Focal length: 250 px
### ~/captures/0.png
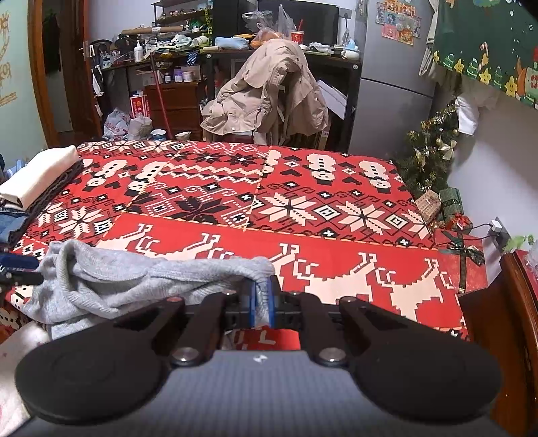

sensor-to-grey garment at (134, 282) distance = 163 millimeters
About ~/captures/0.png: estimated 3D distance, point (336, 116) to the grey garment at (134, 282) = 1685 millimeters
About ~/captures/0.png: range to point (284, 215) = 408 millimeters
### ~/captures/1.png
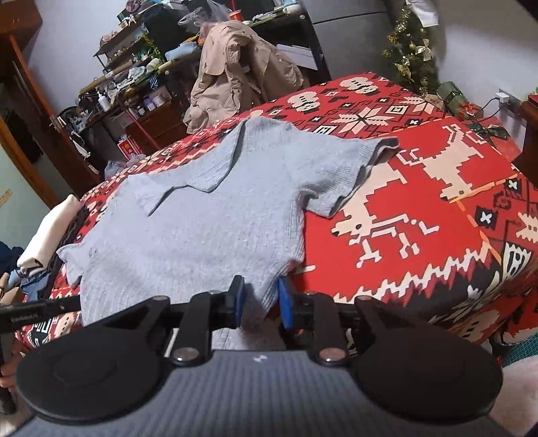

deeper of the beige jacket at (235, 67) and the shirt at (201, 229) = the beige jacket
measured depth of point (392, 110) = 332 millimeters
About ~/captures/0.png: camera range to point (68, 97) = 2139 millimeters
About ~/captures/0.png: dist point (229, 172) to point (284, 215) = 177 millimeters
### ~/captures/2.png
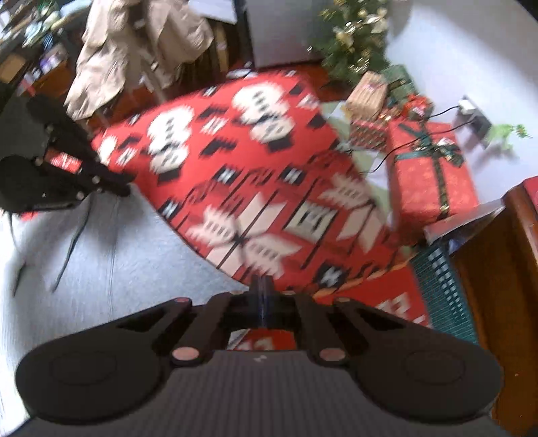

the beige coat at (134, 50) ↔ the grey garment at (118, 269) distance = 774 millimeters
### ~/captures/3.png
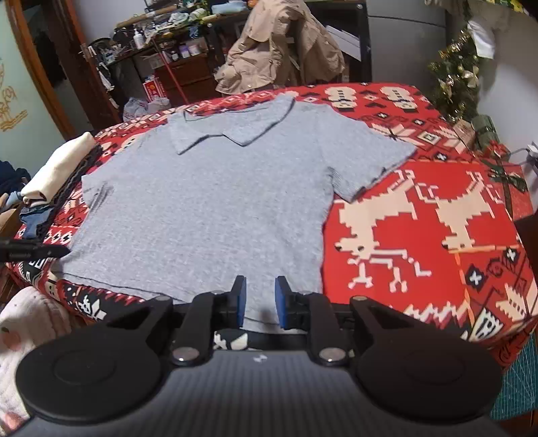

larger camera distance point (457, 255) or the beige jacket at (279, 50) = the beige jacket at (279, 50)
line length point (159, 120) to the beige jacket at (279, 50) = 601 millimeters
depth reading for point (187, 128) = 482 millimeters
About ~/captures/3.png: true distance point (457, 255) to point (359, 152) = 190 millimeters
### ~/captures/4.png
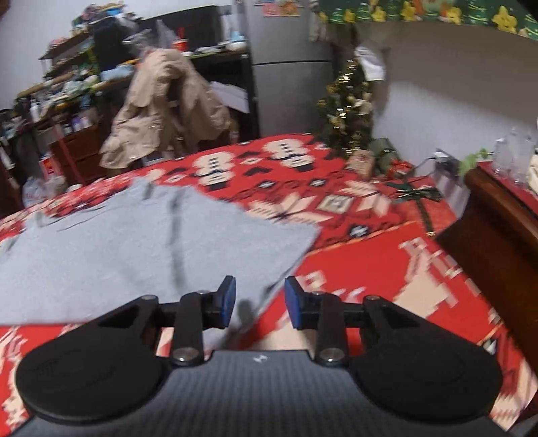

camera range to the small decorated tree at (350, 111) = 1182 millimeters
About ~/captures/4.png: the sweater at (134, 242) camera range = 256 millimeters
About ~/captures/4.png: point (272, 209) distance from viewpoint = 289 millimeters
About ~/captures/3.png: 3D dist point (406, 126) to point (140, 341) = 448 millimeters
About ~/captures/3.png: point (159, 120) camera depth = 606 millimeters
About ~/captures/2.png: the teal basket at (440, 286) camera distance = 429 millimeters
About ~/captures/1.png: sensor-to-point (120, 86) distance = 1621 millimeters
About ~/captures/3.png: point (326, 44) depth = 905 millimeters
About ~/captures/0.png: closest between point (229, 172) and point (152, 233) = point (152, 233)
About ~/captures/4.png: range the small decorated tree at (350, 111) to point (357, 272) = 1236 millimeters
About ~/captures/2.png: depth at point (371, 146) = 858 millimeters
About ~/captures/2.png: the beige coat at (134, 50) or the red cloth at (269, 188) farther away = the beige coat
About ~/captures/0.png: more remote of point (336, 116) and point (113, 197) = point (336, 116)
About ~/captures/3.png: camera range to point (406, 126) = 350 millimeters
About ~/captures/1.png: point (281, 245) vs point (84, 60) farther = point (84, 60)
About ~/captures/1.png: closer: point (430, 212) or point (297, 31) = point (430, 212)
